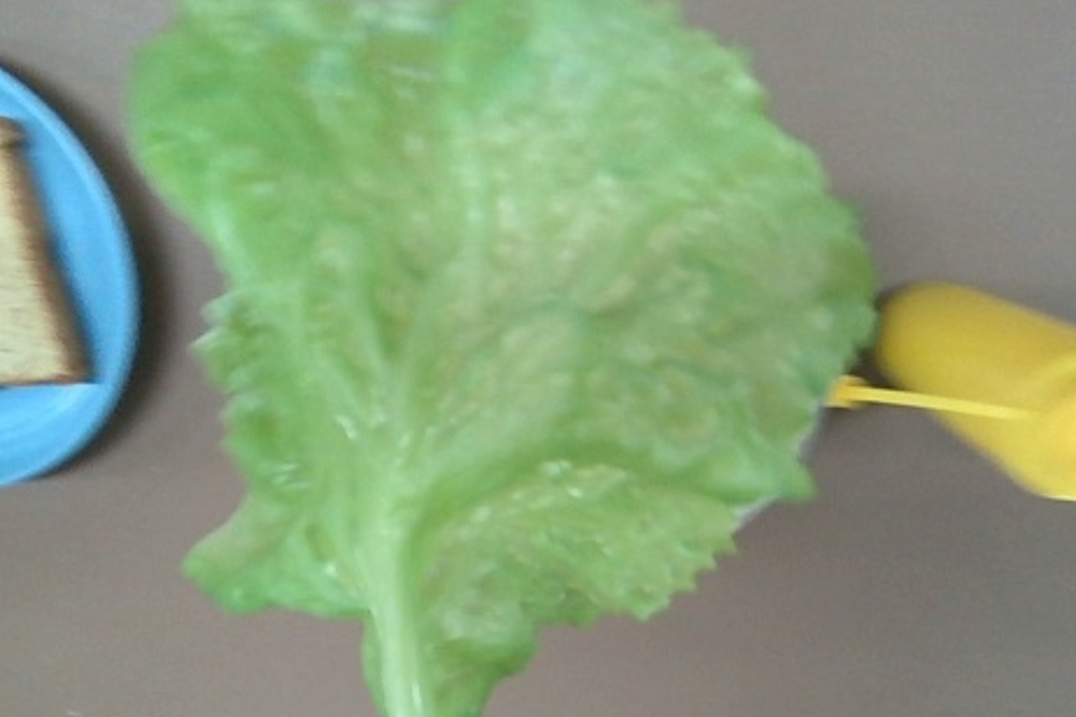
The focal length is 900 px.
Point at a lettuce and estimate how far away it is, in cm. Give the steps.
Position in the image: (541, 315)
Endpoints: (247, 478), (762, 101)
Apparent size = sqrt((762 - 247)**2 + (478 - 101)**2) = 638 px
Actual size ~ 10.9 cm
Distance = focal length * actual size / apparent size = 900 * 10.9 / 638 = 15.4 cm
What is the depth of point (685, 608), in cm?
45.6
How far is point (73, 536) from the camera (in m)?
0.460
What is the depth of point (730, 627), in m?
0.458
